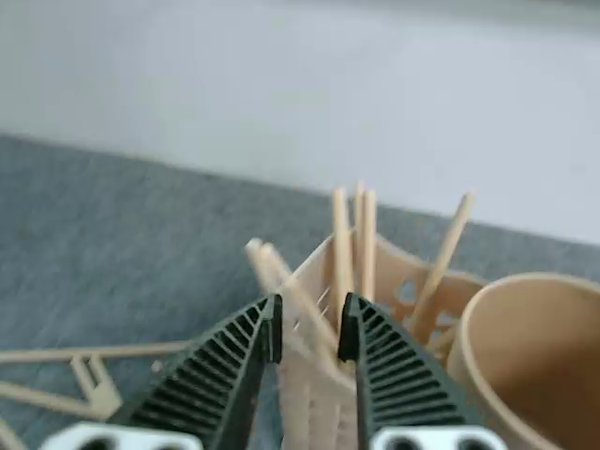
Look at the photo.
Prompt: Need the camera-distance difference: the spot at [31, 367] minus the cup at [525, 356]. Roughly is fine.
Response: 5 inches.

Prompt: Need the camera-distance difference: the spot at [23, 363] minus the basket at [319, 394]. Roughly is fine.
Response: 5 inches.

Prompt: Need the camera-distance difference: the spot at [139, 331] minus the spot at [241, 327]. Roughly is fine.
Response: 9 inches.

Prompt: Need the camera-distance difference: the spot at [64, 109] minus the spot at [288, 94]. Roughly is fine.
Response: 4 inches.

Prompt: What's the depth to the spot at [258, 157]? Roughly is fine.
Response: 19 inches.

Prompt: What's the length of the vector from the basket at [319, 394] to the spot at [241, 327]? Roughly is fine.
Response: 3 inches.

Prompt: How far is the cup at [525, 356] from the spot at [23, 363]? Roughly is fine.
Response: 13 inches.

